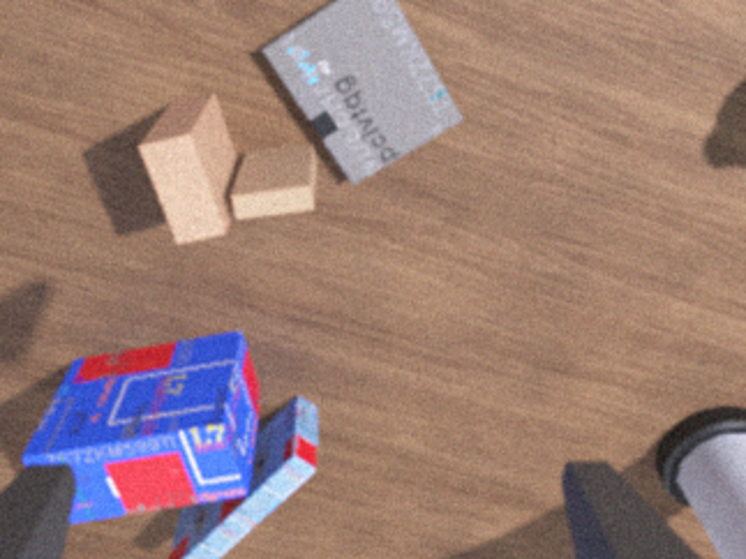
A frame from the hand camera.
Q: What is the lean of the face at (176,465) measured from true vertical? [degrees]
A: 90
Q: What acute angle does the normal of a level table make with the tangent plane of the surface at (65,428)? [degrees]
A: 0
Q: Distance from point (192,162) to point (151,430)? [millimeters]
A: 165
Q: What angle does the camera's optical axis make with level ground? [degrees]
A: 60
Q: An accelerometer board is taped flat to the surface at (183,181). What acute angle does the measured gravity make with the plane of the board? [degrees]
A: 90
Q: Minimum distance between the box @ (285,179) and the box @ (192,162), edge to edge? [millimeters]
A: 5
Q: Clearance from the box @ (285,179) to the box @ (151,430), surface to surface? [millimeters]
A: 117
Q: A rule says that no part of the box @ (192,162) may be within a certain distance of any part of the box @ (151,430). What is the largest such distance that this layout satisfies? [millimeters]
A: 108
